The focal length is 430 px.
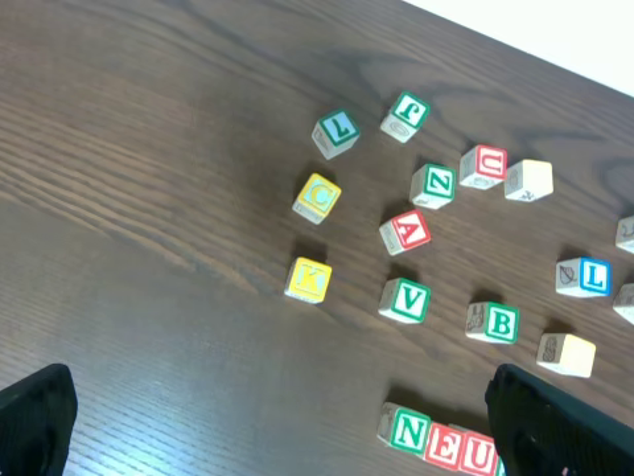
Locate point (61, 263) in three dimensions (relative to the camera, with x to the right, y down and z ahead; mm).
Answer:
(-214, 22, 341)

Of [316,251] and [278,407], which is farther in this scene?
[316,251]

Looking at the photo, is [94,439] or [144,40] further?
[144,40]

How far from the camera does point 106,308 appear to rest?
0.342m

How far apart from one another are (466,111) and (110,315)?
0.396 m

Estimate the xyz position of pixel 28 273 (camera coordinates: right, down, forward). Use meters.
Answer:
(-0.239, 0.029, 0.334)

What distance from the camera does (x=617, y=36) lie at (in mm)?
447

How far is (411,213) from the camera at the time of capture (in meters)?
0.386

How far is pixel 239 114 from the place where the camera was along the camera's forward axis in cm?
40.3

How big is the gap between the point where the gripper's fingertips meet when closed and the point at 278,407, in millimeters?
283

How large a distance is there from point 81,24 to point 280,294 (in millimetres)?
319

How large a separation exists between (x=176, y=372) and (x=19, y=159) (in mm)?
230

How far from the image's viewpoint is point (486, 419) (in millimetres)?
393

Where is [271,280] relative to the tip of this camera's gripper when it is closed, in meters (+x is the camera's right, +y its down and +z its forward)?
(-0.031, 0.004, 0.282)

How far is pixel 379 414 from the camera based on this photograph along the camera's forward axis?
1.225ft

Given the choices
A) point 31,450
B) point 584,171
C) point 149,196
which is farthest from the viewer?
point 584,171

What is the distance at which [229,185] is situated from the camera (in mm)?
387

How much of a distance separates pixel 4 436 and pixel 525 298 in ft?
1.432

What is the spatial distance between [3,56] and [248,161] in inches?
9.68

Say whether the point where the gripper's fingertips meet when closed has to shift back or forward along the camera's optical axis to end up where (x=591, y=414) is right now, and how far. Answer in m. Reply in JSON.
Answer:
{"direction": "back", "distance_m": 0.022}

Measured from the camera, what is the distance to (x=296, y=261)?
364 mm

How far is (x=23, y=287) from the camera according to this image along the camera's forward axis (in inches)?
13.01

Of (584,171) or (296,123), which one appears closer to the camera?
(296,123)

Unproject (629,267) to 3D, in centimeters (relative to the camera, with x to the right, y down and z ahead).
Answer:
(31.3, 3.0, 45.9)

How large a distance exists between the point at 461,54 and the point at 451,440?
1.247 ft

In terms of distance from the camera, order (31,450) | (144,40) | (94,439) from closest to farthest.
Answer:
1. (31,450)
2. (94,439)
3. (144,40)

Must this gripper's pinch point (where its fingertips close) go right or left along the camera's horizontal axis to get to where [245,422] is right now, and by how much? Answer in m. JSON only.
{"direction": "left", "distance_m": 0.050}
